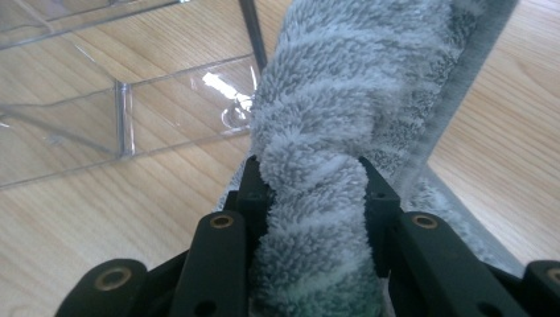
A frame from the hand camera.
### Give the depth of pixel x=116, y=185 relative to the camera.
Looks like 5.6 in.

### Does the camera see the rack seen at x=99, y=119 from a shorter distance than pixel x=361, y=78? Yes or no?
No.

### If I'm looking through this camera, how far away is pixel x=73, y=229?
Roughly 5.4 in from the viewpoint.

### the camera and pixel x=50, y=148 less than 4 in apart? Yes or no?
No.

